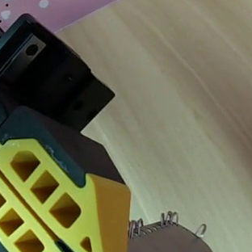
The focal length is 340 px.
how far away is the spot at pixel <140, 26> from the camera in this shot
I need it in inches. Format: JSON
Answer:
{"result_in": 26.0}
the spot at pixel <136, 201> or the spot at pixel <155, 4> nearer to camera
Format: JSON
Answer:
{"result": "spot at pixel <136, 201>"}
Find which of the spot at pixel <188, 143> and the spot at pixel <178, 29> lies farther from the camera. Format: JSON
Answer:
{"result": "spot at pixel <178, 29>"}
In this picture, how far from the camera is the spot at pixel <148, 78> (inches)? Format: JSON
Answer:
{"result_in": 22.9}
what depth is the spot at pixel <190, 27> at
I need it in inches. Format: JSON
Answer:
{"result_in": 24.4}
